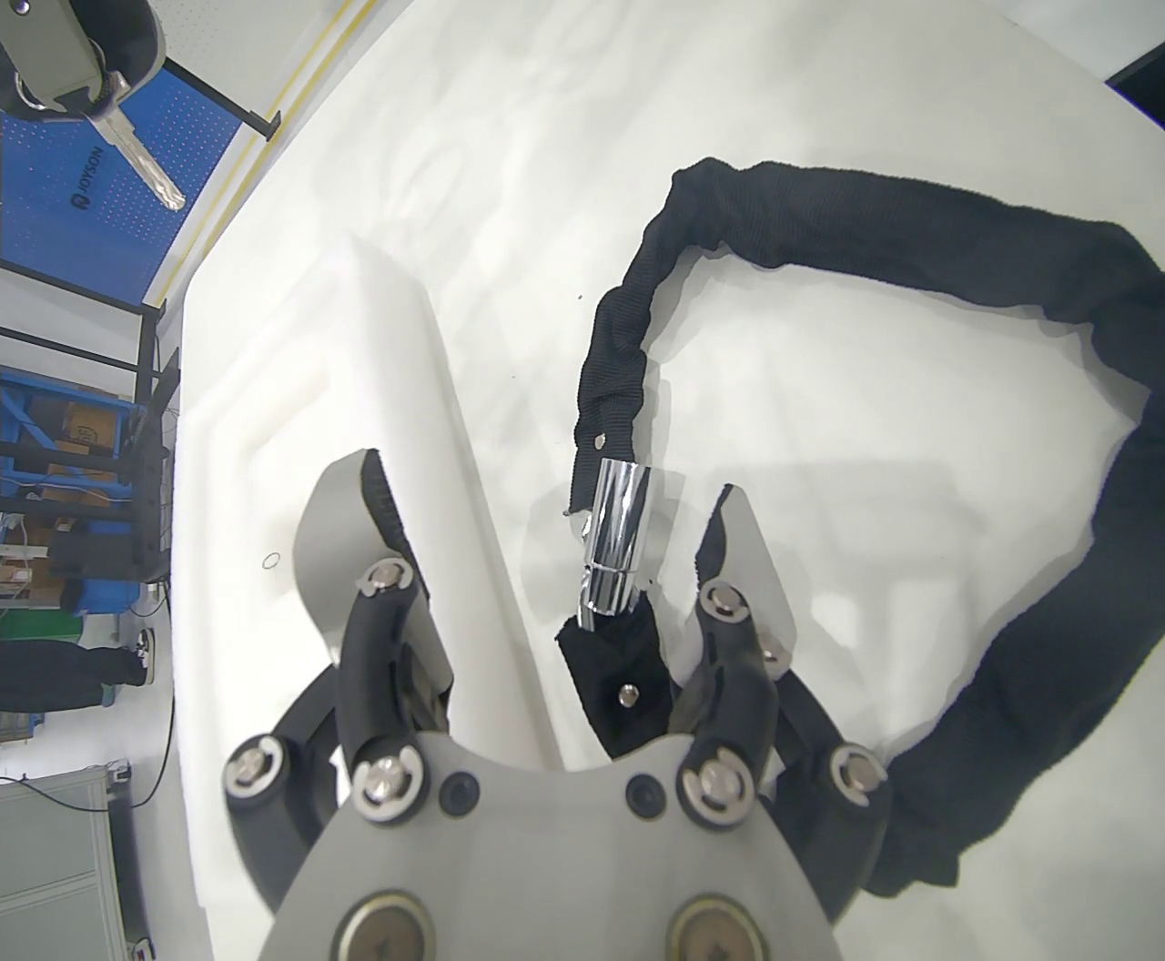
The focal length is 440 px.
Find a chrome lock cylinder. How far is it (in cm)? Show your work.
Position in the image: (616, 539)
Edge pixels: (603, 615), (627, 462)
Size in pixels = sqrt((627 - 603)**2 + (615 - 462)**2) = 155 px
Actual size ~ 4.9 cm
Depth = focal length * actual size / size in pixels = 440 * 4.9 / 155 = 13.9 cm
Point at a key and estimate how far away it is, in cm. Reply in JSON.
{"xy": [136, 156], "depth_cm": 13.3}
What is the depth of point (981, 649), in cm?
11.0
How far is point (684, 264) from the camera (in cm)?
17.6
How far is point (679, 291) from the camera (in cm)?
17.5
